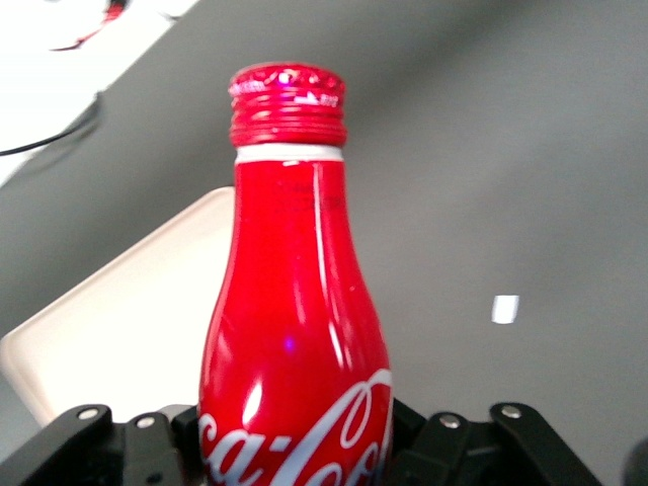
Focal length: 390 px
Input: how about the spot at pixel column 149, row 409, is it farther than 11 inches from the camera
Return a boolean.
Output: true
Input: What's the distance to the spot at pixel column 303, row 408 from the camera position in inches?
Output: 3.1 inches
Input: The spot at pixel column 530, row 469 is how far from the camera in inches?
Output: 3.2 inches
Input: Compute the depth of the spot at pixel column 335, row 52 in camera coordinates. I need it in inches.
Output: 15.1 inches
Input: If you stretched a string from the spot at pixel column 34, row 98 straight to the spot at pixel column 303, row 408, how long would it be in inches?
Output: 20.4 inches
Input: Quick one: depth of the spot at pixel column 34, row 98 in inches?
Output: 17.1 inches
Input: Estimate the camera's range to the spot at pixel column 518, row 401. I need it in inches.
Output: 16.0 inches
